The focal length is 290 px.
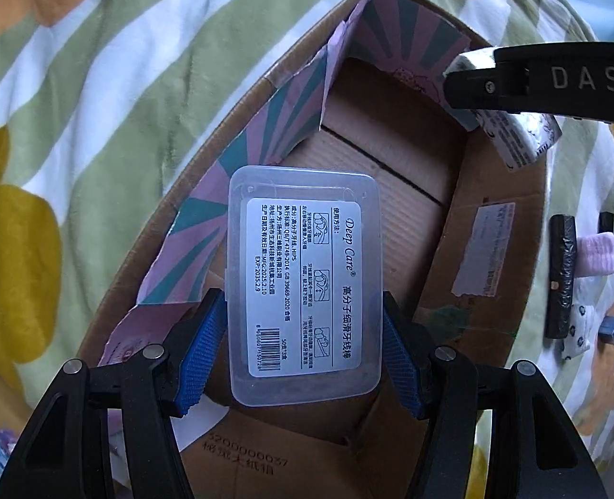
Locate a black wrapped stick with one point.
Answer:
(563, 278)

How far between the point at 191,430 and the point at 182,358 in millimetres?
85

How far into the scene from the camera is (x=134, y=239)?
0.187 metres

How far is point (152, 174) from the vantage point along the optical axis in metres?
0.193

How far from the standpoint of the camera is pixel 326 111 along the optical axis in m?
0.218

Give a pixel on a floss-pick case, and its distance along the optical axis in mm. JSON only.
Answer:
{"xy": [304, 285], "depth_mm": 97}

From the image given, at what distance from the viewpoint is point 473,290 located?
160mm

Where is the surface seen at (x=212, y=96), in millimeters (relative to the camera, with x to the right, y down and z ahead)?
(-74, -118, 198)

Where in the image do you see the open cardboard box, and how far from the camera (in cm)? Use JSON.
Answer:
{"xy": [486, 273], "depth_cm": 15.5}

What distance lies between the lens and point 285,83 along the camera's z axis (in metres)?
0.122

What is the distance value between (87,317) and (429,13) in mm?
334

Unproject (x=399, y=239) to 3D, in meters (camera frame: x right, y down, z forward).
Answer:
(0.072, -0.007, 0.222)

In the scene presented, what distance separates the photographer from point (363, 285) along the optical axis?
0.327 feet

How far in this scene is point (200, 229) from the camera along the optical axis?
0.449ft

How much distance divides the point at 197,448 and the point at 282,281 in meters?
0.104

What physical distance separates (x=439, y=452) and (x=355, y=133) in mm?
222

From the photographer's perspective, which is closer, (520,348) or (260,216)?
(260,216)

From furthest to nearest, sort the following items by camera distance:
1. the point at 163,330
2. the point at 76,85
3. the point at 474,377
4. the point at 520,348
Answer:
the point at 520,348
the point at 76,85
the point at 163,330
the point at 474,377

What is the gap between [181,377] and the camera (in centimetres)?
6.9

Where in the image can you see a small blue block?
(610, 330)

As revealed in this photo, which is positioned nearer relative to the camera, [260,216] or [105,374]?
[105,374]
